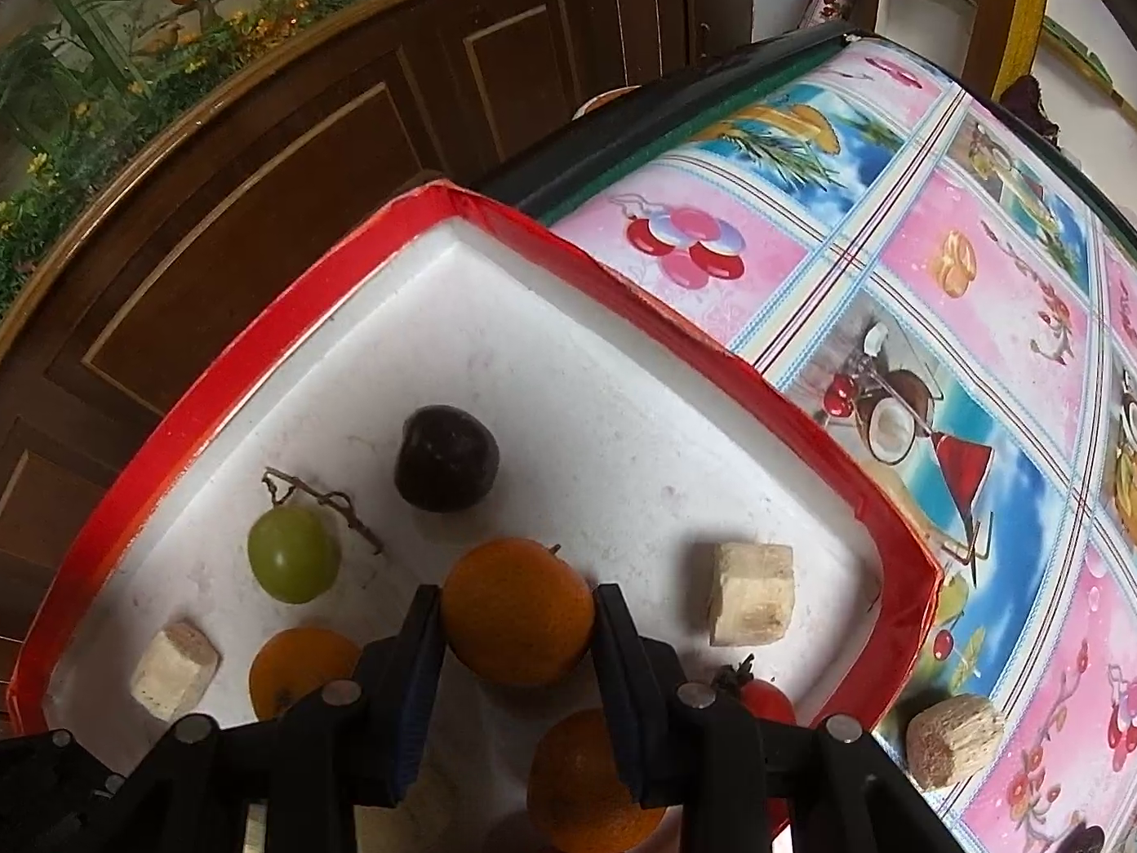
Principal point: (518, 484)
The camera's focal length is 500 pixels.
**Along the camera axes (x right, y down, z forward), how far is the green grape from the camera in each direction? Give signed values in cm.**
(-5.8, 2.1, 12.3)

**With the camera at the origin and axes x right, y down, z forward, what are the coordinates of the dark plum in cm?**
(-1.7, -0.4, 12.1)

